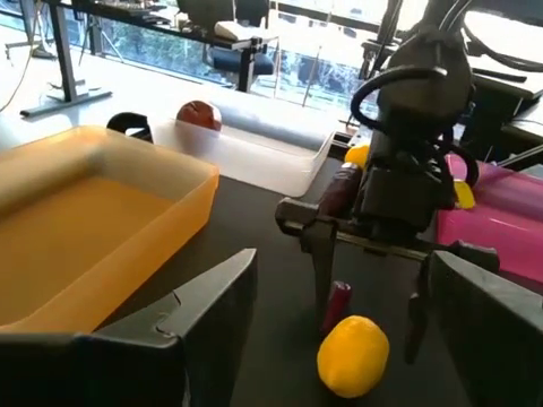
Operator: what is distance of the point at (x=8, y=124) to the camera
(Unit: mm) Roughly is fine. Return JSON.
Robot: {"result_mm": 2358}
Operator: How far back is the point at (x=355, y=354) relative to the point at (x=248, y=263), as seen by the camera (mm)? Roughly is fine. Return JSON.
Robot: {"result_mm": 167}
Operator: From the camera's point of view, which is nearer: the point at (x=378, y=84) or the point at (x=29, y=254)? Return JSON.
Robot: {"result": "point at (x=378, y=84)"}
